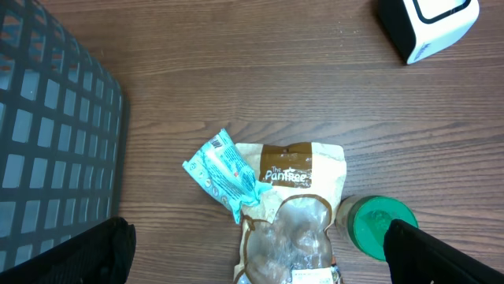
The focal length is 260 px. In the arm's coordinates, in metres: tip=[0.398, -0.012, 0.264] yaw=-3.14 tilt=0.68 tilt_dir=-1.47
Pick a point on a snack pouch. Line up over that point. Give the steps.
Snack pouch: at (286, 248)
Where the gripper would land: (265, 209)
Error right in the picture ≈ 0.025 m
Error up in the picture ≈ -0.047 m
Picture right, in the arm's axes = (cos(yaw), sin(yaw)) = (cos(-3.14), sin(-3.14)) = (-1.000, -0.002)
Picture up, in the arm's axes = (-sin(yaw), cos(yaw)) = (0.002, -1.000)
Move = error right × picture right + error up × picture up = 0.025 × (-1.000, -0.002) + (-0.047) × (0.002, -1.000) = (-0.025, 0.047) m
New position = tip + move = (0.398, -0.012) + (-0.025, 0.047) = (0.373, 0.035) m
Length of the move = √((-0.025)² + 0.047²) = 0.053 m
Already lined up (within 0.02 m)? 0.053 ≥ 0.02, so no
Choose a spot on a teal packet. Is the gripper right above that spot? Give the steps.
Teal packet: at (217, 168)
Where the gripper would land: (265, 209)
Error right in the picture ≈ -0.063 m
Error up in the picture ≈ 0.051 m
Picture right, in the arm's axes = (cos(yaw), sin(yaw)) = (cos(-3.14), sin(-3.14)) = (-1.000, -0.002)
Picture up, in the arm's axes = (-sin(yaw), cos(yaw)) = (0.002, -1.000)
Move = error right × picture right + error up × picture up = -0.063 × (-1.000, -0.002) + 0.051 × (0.002, -1.000) = (0.063, -0.051) m
New position = tip + move = (0.398, -0.012) + (0.063, -0.051) = (0.461, -0.063) m
Length of the move = √(0.063² + (-0.051)²) = 0.081 m
Lined up (within 0.02 m)? 0.081 ≥ 0.02, so no
